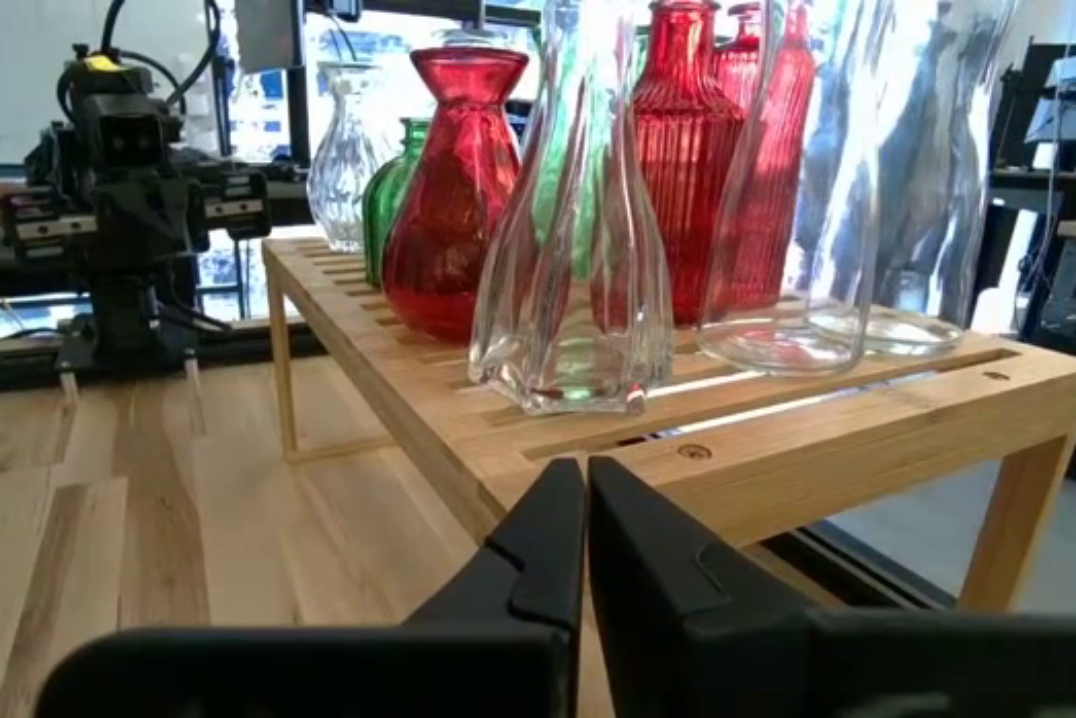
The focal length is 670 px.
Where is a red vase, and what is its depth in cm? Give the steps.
Pixel: (463, 177)
Edges: (434, 337), (474, 47)
Size in pixels = sqrt((474 - 434)^2 + (337 - 47)^2) = 293 px
Actual size: about 10.3 cm
Depth = focal length * actual size / size in pixels = 670 * 10.3 / 293 = 23.6 cm
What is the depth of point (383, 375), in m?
0.223
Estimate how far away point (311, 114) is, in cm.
146.0
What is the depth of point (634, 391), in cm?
19.5
